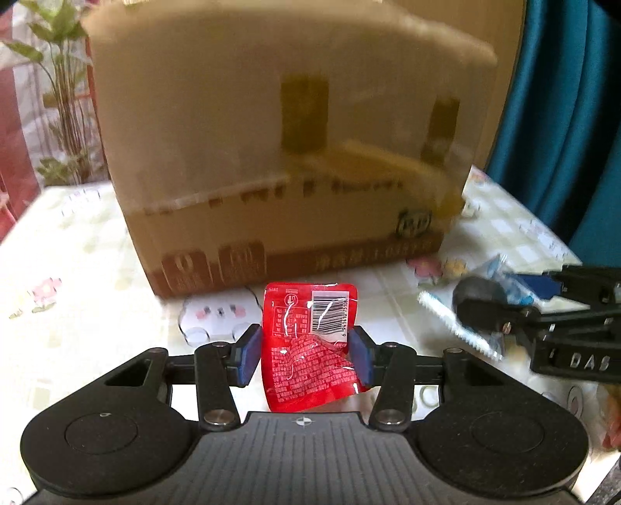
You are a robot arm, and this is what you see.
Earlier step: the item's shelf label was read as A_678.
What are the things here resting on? A table with a light, cartoon-patterned cover
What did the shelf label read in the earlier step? The shelf label read A_678.
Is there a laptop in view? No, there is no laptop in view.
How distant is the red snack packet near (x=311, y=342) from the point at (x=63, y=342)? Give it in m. approximately 0.221 m
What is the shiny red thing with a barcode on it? It is a small sealed packet with white printing.
